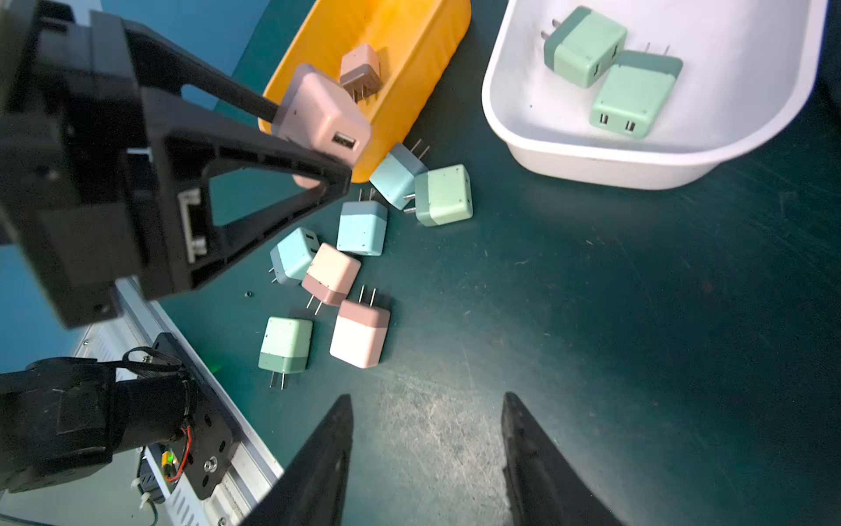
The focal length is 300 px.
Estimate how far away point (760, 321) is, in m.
0.17
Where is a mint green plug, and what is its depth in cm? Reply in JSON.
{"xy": [635, 92], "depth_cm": 20.8}
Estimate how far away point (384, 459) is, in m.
0.24
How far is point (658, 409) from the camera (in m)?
0.18
